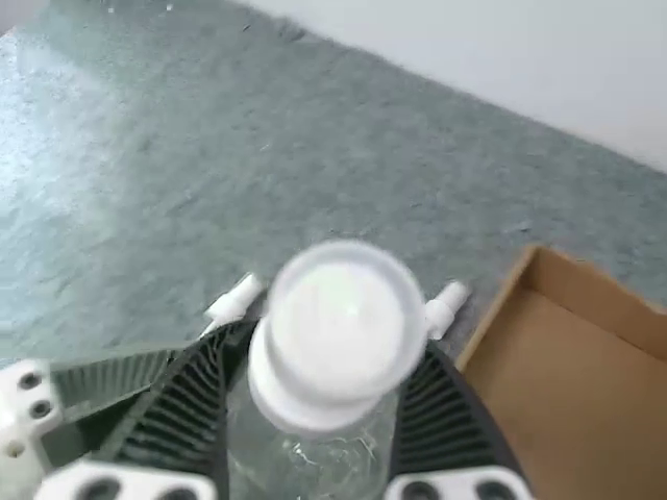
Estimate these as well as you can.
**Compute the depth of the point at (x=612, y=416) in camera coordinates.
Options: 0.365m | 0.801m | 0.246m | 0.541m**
0.365m

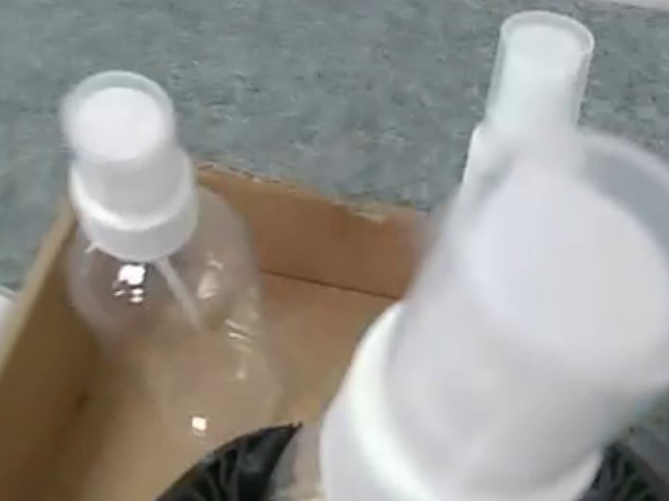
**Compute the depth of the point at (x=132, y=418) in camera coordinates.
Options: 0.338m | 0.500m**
0.338m

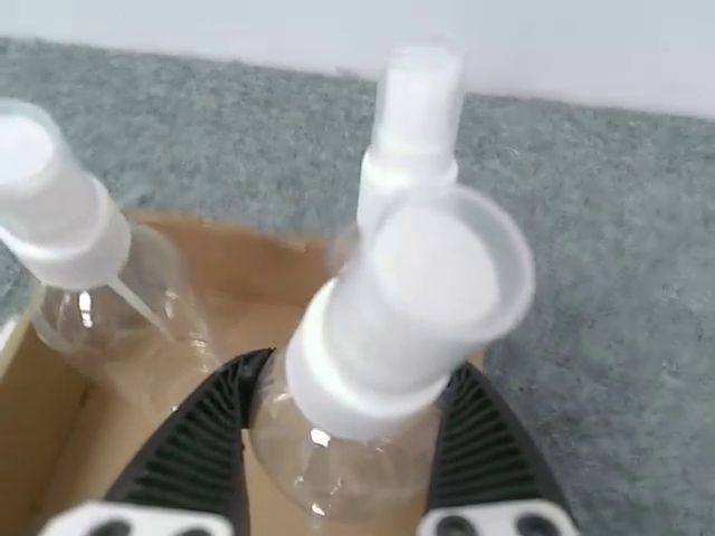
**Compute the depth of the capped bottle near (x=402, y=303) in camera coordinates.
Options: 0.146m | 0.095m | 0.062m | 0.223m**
0.062m

